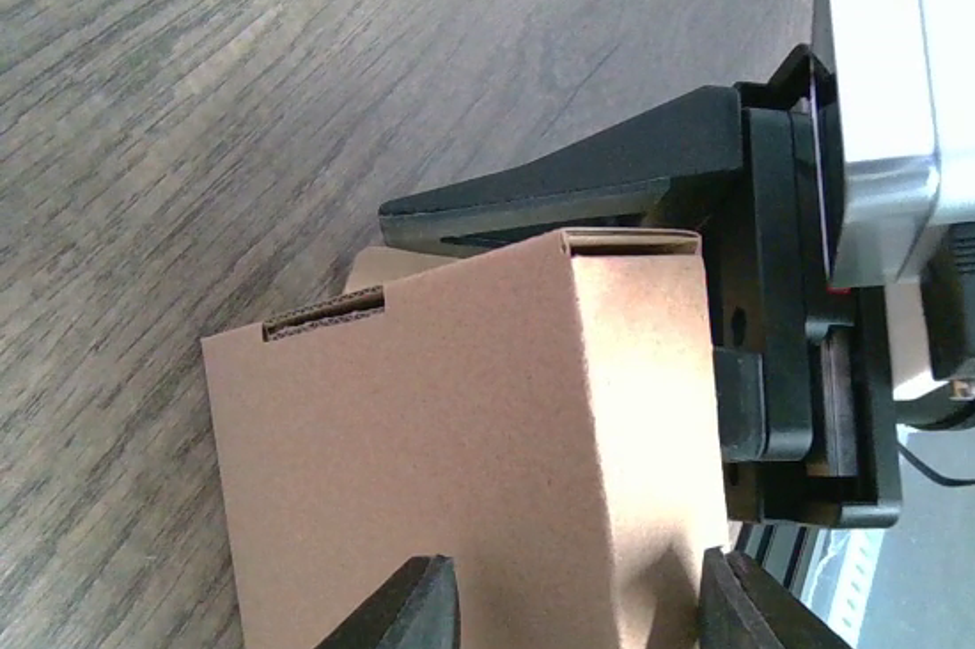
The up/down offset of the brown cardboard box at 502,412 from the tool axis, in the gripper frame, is 1 inch up.
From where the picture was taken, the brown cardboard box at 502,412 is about 4 inches away.
